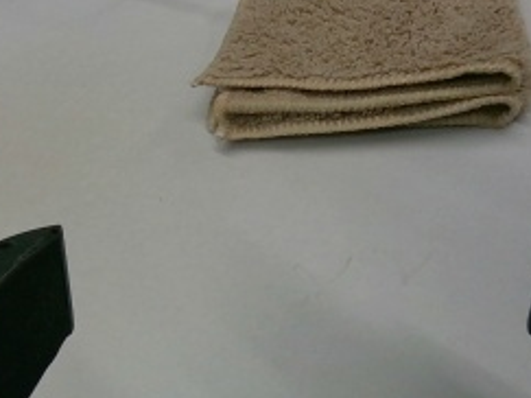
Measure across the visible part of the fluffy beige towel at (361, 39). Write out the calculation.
Actual span ~ 12.4 cm
Edge pixels: (222, 47), (523, 31)
Span in the image = sqrt((523 - 222)**2 + (47 - 31)**2) = 301 px
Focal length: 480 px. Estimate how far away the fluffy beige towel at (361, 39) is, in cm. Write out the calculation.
Distance from the camera = focal length * actual span / span in the image = 480 * 12.4 / 301 = 19.8 cm
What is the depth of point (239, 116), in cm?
19.9
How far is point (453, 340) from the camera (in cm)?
13.2
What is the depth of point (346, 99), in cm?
18.4
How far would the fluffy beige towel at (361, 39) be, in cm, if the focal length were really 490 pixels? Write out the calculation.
Distance from the camera = focal length * actual span / span in the image = 490 * 12.4 / 301 = 20.2 cm
